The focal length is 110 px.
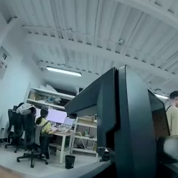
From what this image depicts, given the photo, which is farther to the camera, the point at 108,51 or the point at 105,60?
the point at 105,60

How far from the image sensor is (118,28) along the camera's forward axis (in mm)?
1977

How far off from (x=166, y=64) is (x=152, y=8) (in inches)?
64.67

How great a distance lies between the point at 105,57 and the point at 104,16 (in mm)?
1030

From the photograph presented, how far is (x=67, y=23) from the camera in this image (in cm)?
229.5

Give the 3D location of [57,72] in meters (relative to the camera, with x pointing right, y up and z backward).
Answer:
(-1.232, 0.630, -4.601)

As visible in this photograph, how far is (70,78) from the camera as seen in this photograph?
4502mm

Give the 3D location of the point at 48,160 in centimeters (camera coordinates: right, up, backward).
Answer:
(-109.3, -160.2, -242.2)

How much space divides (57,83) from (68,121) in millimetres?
2375

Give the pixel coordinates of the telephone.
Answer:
[133,153]

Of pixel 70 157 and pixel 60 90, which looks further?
pixel 60 90

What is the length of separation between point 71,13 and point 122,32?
1043 millimetres

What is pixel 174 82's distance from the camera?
9.236 ft

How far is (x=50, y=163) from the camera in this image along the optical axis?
227.9 centimetres

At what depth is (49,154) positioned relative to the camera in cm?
283.8

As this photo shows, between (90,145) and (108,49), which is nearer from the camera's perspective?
(108,49)

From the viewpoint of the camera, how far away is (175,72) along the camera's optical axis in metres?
2.360

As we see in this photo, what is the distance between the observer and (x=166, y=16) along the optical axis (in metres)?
1.150
